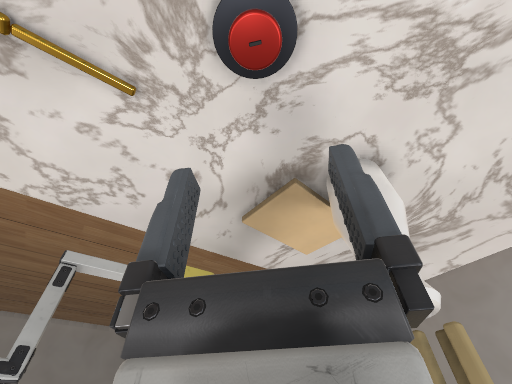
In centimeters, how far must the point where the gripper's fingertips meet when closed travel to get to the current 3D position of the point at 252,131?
28.5

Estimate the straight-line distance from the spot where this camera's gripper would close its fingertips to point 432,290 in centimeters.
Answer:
26.9

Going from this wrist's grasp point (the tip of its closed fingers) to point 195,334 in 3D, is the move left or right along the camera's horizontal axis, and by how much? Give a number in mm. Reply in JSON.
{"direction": "left", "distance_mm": 17}

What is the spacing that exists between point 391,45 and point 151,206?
1.628ft

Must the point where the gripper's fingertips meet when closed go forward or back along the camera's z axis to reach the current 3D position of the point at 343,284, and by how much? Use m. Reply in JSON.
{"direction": "back", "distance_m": 0.066}

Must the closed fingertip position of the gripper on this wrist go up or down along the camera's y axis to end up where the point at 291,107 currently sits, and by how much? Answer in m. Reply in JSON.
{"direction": "up", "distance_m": 0.114}

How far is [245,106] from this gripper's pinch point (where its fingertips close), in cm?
26.7

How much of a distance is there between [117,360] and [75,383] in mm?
541

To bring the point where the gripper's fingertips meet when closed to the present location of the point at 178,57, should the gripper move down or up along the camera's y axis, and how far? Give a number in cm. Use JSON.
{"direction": "up", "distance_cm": 16.0}

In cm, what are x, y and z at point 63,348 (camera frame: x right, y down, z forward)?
(-278.4, 226.4, 362.6)

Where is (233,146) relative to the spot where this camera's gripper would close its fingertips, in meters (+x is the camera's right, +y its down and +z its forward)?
(-0.040, -0.065, 0.292)

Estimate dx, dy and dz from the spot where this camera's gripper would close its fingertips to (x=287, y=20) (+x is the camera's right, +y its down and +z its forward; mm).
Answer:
(33, -182, 154)

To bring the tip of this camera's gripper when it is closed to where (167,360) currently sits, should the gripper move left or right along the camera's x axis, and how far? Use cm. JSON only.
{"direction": "left", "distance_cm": 2.3}

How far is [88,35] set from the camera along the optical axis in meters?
0.302

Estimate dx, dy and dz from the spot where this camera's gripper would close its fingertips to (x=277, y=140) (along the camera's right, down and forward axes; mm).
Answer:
(33, -73, 285)

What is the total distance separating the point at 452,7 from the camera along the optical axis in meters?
0.287

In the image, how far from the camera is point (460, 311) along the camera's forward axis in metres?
2.538

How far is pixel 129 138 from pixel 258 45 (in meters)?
0.257

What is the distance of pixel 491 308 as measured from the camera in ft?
7.724

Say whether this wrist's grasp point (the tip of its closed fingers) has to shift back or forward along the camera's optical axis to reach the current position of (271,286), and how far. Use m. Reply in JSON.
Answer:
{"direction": "back", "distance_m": 0.063}
